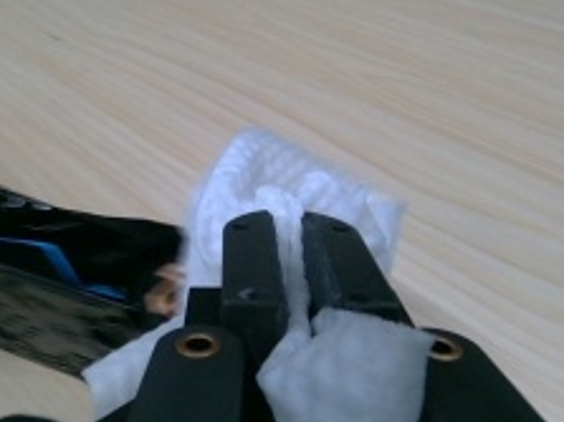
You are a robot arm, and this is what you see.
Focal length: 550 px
depth of the white wipe seen at (342,390)	0.06 meters
3D distance between the surface at (140,180) and the surface at (284,339)	0.17 meters
camera-to-surface at (284,339) distance	0.08 meters
est. distance the white wipe seen at (342,390) to the surface at (342,211)	0.06 meters
nearer to lens (the surface at (342,211) / the surface at (140,180))	the surface at (342,211)
farther from lens, the surface at (282,420) or the surface at (115,178)	the surface at (115,178)
